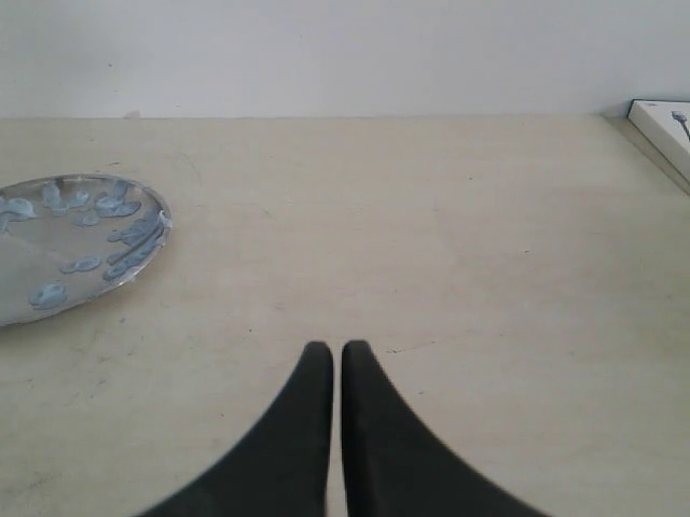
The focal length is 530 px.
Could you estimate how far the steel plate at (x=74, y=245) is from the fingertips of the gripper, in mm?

Looks like 390 millimetres.

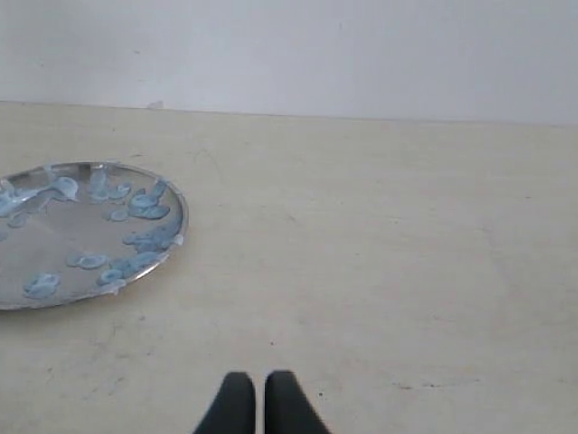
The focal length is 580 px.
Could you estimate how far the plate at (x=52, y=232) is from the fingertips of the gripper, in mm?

Looks like 394 millimetres.

